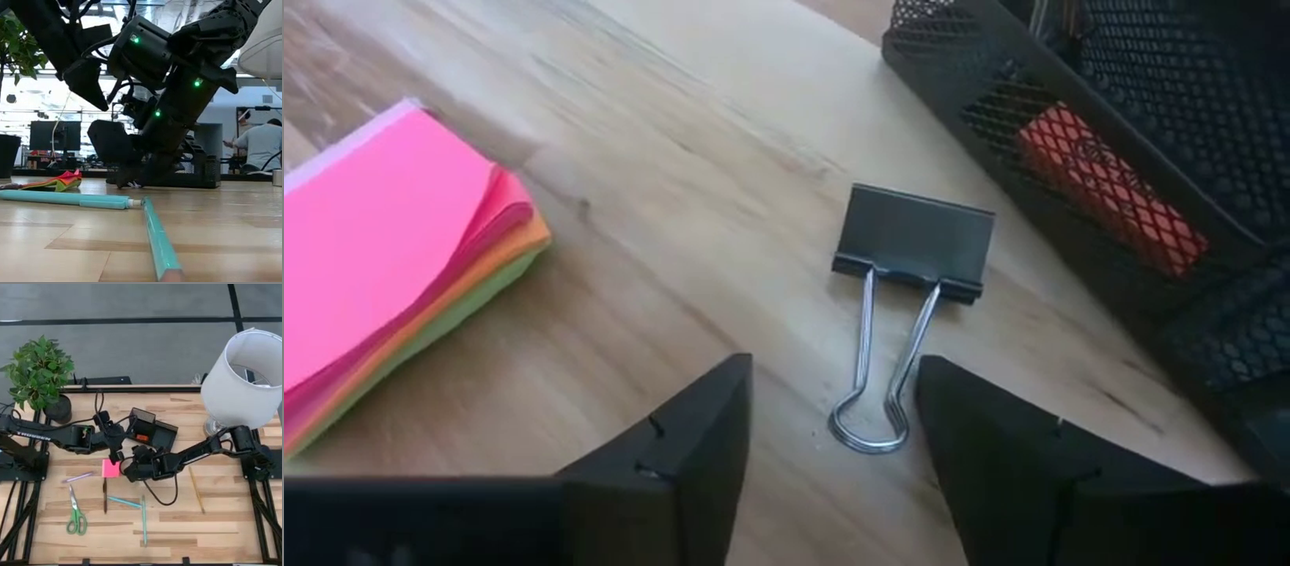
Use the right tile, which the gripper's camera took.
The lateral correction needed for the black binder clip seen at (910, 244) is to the right.
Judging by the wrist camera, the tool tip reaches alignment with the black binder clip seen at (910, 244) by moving up.
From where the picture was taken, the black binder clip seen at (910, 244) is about 5 inches away.
